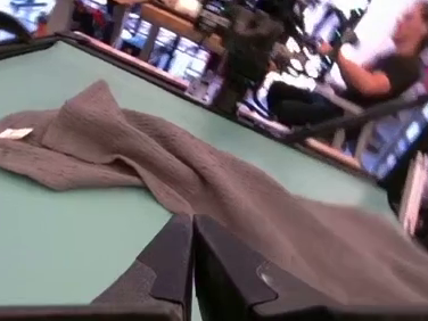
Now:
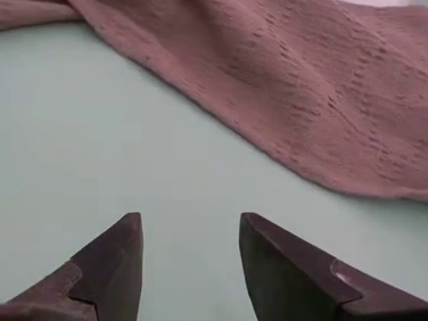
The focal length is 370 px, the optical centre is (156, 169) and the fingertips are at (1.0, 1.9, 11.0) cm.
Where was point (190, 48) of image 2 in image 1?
[208, 212]
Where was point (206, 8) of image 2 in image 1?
[217, 192]
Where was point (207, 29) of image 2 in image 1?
[218, 203]
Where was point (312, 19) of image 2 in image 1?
[281, 207]
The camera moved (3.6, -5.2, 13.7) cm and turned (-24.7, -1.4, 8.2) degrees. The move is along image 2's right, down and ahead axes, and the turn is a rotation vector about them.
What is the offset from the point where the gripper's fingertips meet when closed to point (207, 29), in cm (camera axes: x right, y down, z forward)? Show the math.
In image 1: (218, 203)
Lens distortion: small
Without the rotation = (218, 203) rotated by (24.7, 1.4, -8.2) degrees = (224, 28)
Shift in x = 224 - 207 = 17 px
Pixels from centre = 224 - 156 = 68 px
Depth = (focal length × move right - pixels from centre × move ahead) / shift = (370 × 3.6 - 68 × 13.7) / 17 = (1332 - 931.6) / 17 = 400.4 / 17 = 23.6 cm
Right of the camera = (x - centre x) × depth / focal length = (207 - 156) × 23.6 / 370 = 3.3 cm
Down from the camera = (y - centre y) × depth / focal length = (29 - 169) × 23.6 / 370 = -8.9 cm
Offset = (right, down, depth) - fingertips = (3.3, -8.9, 23.6) - (1.0, 1.9, 11.0) = (2.3, -10.8, 12.6) cm
Would the fingertips close on that exact spot? no
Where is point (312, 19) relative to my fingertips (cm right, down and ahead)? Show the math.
In image 1: (281, 207)
Lens distortion: small, but the shift is too small to rely on once the turn is undone
Depth by eye ≈ 26.1 cm
Right of the camera = (x - centre x) × depth / focal length = (312 - 156) × 26.1 / 370 = 11.0 cm
Down from the camera = (y - centre y) × depth / focal length = (19 - 169) × 26.1 / 370 = -10.6 cm
Offset = (right, down, depth) - fingertips = (11.0, -10.6, 26.1) - (1.0, 1.9, 11.0) = (10.0, -12.5, 15.1) cm
Would the fingertips close on that exact spot? no
